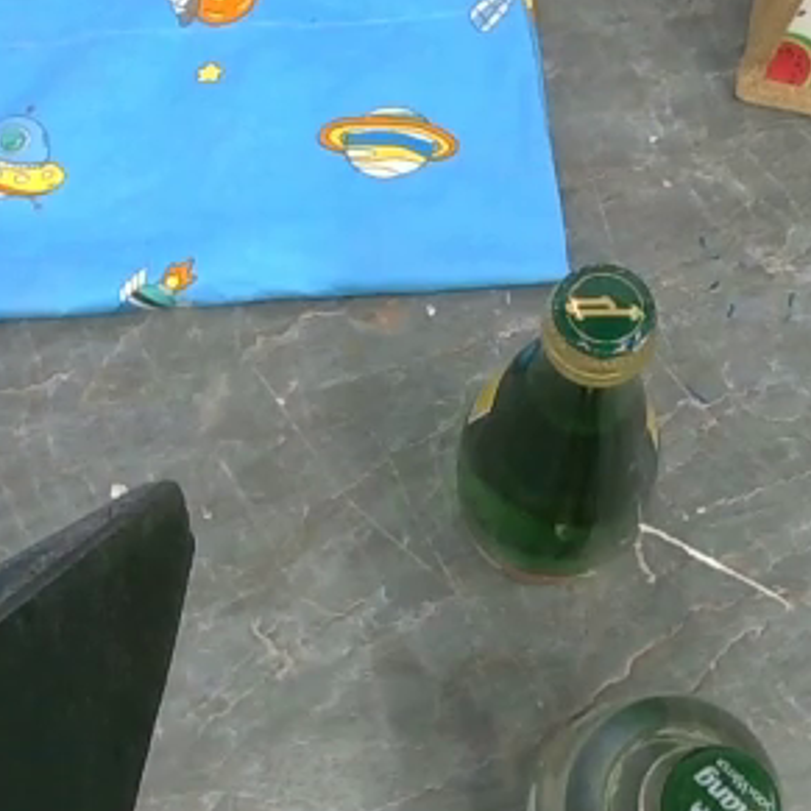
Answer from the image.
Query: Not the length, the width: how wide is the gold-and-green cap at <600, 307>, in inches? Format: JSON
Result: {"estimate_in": 1.0}
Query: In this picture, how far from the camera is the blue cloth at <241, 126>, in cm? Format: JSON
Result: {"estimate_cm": 47.6}
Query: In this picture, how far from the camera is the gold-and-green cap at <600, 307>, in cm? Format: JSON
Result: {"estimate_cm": 25.7}
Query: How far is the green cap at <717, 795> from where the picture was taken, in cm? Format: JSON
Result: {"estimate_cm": 23.5}
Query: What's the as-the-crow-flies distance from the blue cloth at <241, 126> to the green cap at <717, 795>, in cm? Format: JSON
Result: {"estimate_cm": 35.2}
